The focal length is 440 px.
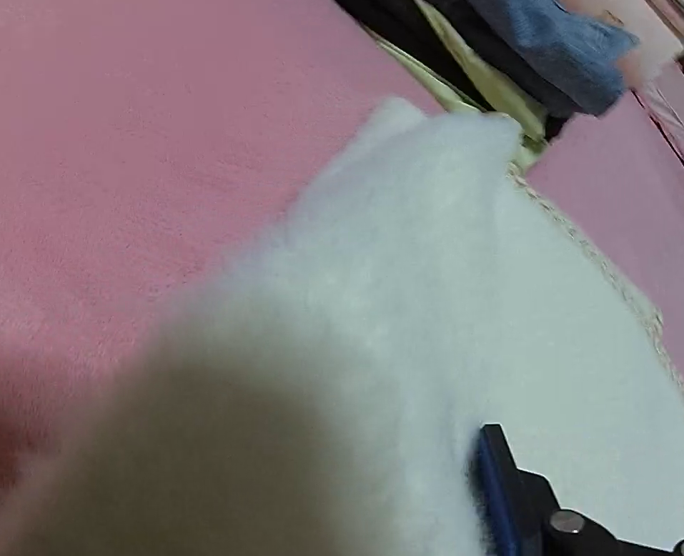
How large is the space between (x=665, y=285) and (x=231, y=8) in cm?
43.9

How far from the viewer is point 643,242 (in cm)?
36.9

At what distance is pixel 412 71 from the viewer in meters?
0.235

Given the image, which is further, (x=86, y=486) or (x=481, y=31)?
(x=481, y=31)

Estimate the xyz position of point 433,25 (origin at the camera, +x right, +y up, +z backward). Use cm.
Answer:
(4.9, 15.3, -23.2)

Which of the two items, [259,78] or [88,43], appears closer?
[88,43]

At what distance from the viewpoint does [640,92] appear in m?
0.985

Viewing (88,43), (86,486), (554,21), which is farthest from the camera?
(554,21)

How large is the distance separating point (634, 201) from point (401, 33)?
33.7cm

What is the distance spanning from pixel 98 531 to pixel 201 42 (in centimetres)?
16.4

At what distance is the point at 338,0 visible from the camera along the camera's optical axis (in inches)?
9.27

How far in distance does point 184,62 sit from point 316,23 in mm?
90

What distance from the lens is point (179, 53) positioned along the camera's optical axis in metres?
0.143

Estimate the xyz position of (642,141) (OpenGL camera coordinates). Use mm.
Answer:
(528, 266, -645)

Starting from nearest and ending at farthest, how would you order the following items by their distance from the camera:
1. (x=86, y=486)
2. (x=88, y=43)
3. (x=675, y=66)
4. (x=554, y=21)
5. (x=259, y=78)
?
(x=86, y=486)
(x=88, y=43)
(x=259, y=78)
(x=554, y=21)
(x=675, y=66)

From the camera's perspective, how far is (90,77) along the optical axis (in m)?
0.120

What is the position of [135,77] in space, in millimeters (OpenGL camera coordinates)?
(-72, 69, -130)

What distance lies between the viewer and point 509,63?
9.22 inches

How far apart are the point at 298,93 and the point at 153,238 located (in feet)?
0.288

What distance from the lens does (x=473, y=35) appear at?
0.761 ft

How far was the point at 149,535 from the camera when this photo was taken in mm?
73

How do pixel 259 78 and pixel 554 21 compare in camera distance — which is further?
pixel 554 21
